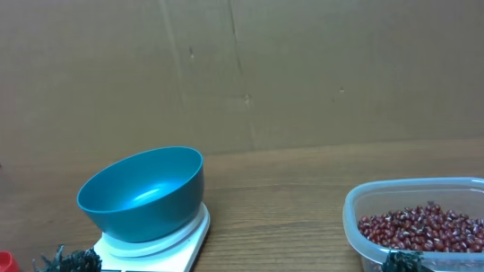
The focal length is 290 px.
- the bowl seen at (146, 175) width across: 14 centimeters
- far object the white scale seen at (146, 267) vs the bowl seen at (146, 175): the bowl
